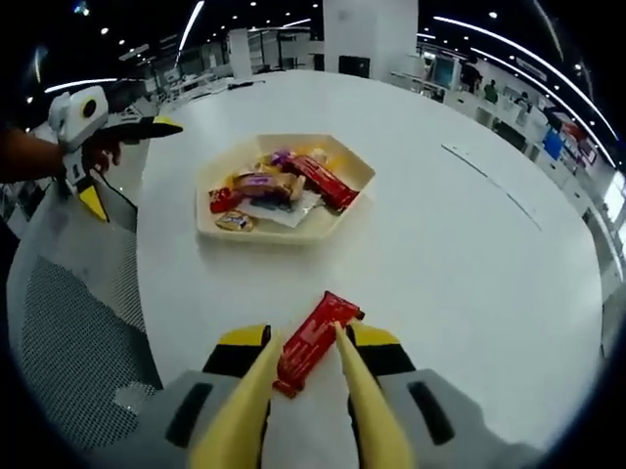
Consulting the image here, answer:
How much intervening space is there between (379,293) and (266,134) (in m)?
0.273

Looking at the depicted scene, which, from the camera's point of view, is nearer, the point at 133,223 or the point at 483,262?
the point at 483,262

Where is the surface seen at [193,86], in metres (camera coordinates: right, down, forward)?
(-2.879, -3.710, 3.454)

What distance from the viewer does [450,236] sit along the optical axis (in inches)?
7.92

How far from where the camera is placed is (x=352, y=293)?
0.167 m

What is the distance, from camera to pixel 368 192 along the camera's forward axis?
0.810ft

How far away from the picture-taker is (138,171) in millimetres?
1962

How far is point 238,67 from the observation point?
4029 millimetres

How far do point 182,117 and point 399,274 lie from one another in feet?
2.821

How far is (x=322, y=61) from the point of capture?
2.517 m

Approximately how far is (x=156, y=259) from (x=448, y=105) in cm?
253.3

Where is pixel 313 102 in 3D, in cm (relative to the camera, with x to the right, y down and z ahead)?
(1.1, -40.3, 52.4)

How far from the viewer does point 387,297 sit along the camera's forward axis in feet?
0.535

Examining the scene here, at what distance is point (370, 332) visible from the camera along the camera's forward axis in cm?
8.9

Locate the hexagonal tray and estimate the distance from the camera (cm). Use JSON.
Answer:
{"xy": [357, 176], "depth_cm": 23.8}

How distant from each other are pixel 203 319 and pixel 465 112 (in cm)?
248.3

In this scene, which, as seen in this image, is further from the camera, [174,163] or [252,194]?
[174,163]

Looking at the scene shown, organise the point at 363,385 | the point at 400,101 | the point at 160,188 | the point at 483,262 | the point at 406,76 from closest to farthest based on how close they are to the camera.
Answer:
the point at 363,385, the point at 483,262, the point at 160,188, the point at 400,101, the point at 406,76

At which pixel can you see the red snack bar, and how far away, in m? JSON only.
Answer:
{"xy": [315, 342], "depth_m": 0.131}
